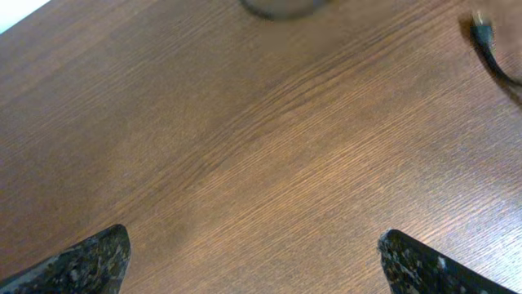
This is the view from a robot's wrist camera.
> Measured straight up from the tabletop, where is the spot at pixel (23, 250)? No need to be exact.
It's 0 centimeters up.
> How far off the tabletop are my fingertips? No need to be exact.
I'd estimate 17 centimeters.
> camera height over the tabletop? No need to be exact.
The camera is at 27 centimeters.
